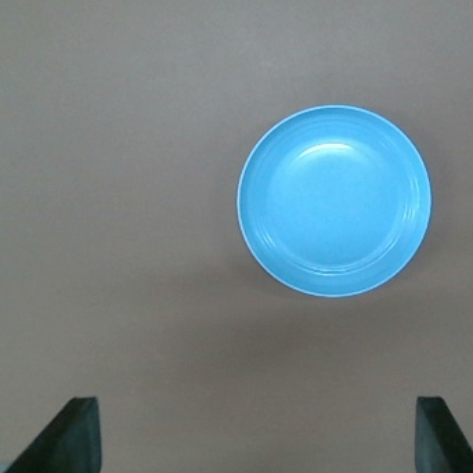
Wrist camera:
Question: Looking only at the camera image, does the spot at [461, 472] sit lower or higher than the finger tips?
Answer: lower

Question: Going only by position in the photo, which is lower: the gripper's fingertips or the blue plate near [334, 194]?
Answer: the gripper's fingertips

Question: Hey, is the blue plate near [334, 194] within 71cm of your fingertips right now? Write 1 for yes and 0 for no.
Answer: 1

